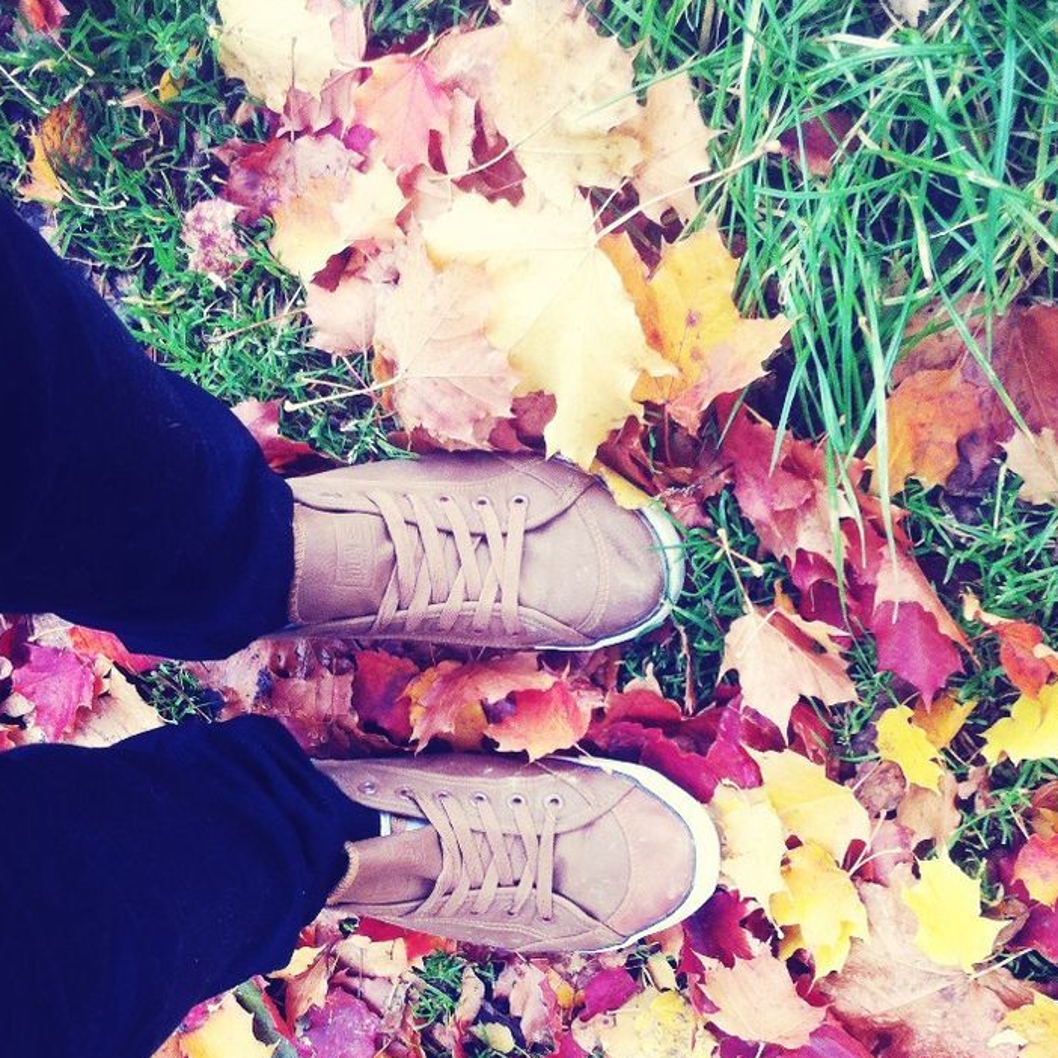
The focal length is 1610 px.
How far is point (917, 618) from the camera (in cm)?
84.2
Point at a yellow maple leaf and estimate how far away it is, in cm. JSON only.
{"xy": [553, 311], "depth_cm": 80.8}
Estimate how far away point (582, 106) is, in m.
0.81
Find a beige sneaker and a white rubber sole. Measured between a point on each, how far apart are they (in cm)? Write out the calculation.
Beige sneaker: at (526, 850), depth ≈ 89.3 cm
White rubber sole: at (694, 829), depth ≈ 88.8 cm
Difference across the image ≈ 9.3 cm
Depth difference = 89.3 − 88.8 = 0.5 cm
Total distance = √(difference across the image² + depth difference²) = √(9.3² + 0.5²) = 9.3 cm
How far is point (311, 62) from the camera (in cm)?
87.9
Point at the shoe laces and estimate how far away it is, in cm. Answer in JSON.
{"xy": [451, 562], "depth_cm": 87.3}
